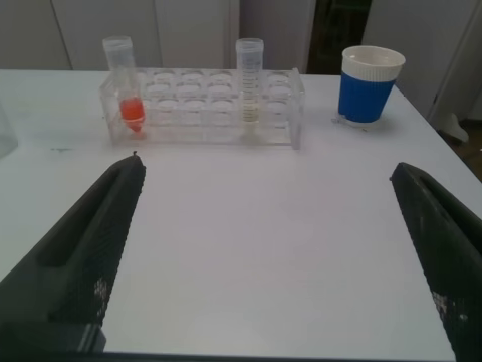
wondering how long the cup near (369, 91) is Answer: 106 millimetres
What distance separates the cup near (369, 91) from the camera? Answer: 420 millimetres
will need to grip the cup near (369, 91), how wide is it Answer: 63 millimetres
